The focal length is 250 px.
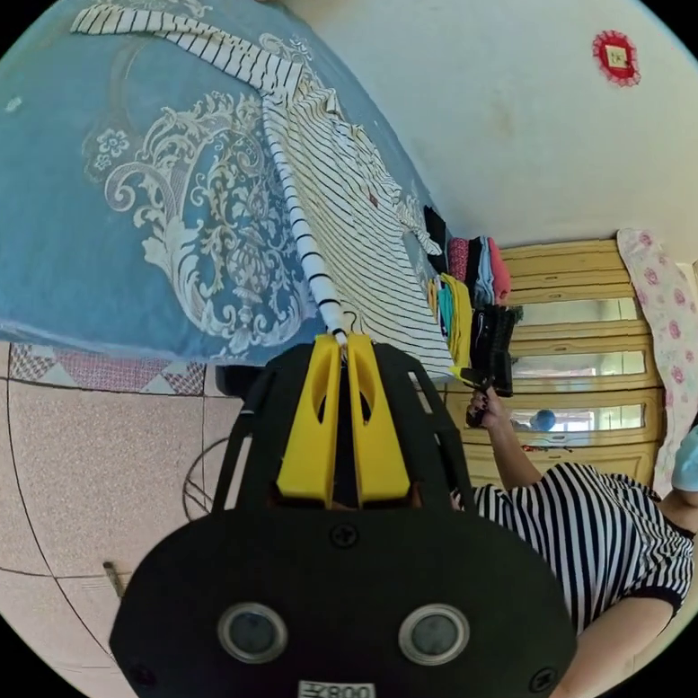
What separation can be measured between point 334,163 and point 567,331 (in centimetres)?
207.3

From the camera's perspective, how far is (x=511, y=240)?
1.773 metres

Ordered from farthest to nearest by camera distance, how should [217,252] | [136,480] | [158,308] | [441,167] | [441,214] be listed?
[441,214]
[441,167]
[136,480]
[217,252]
[158,308]

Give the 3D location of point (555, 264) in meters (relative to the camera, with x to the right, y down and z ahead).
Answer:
(1.707, -0.690, 1.604)

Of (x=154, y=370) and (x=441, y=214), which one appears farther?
(x=441, y=214)

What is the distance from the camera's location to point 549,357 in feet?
5.388

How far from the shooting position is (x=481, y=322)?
1.426m

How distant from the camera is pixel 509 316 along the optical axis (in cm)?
134.8

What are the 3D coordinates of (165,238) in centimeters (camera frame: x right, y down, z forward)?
(-21.5, -13.0, 23.3)

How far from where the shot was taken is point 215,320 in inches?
11.63

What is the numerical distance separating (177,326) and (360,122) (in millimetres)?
884

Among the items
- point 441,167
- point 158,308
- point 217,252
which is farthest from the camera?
point 441,167

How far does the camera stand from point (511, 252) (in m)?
1.838

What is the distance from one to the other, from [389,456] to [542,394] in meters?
2.216

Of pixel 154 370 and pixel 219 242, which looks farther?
pixel 154 370

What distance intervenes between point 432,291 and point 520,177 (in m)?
0.986

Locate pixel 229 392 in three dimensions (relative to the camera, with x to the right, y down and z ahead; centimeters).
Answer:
(-44.1, 16.0, 86.5)

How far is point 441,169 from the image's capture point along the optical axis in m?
1.164

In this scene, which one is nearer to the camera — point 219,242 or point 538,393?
point 219,242

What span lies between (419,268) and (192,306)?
3.189 feet

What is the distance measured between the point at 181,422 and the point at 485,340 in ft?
5.182

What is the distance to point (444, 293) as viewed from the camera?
1113 mm

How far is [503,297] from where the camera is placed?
158.8cm
